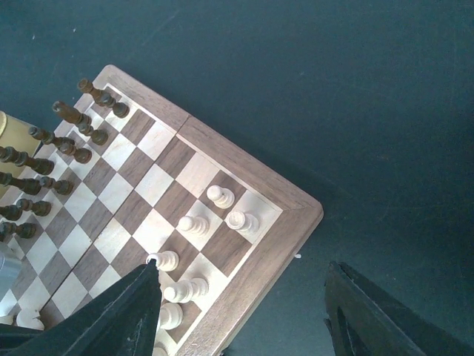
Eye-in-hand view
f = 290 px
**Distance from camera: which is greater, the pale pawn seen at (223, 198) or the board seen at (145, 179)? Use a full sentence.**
For the pale pawn seen at (223, 198) versus the board seen at (145, 179), the deeper object is the board.

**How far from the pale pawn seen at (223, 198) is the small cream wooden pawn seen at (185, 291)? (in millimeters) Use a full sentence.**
The direct distance between the small cream wooden pawn seen at (185, 291) and the pale pawn seen at (223, 198) works out to 68 millimeters.

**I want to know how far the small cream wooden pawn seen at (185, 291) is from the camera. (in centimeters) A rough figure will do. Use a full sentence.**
The range from the camera to the small cream wooden pawn seen at (185, 291) is 19 centimeters.

